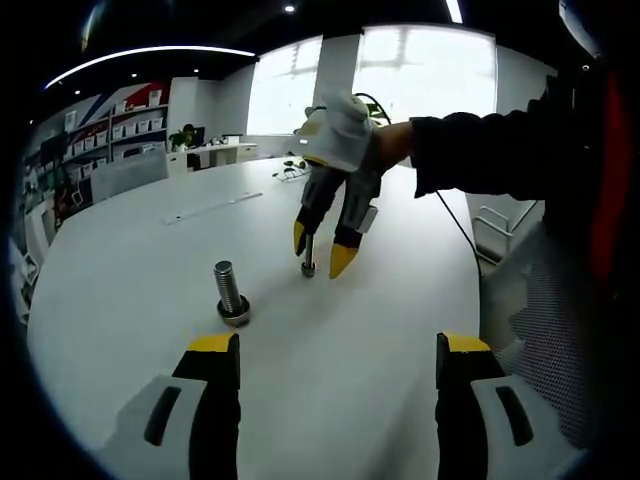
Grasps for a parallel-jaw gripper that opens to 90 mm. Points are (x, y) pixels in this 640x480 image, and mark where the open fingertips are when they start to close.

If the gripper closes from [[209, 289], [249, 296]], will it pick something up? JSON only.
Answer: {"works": true}

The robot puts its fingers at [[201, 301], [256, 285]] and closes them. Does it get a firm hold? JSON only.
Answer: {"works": true}

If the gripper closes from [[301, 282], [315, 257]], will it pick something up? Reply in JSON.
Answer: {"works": true}

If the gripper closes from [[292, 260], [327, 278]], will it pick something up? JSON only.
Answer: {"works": false, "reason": "blocked"}

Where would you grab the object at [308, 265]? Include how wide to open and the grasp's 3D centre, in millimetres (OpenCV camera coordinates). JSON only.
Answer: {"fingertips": [[296, 266], [318, 270]], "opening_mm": 31, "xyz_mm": [-33, 32, 282]}

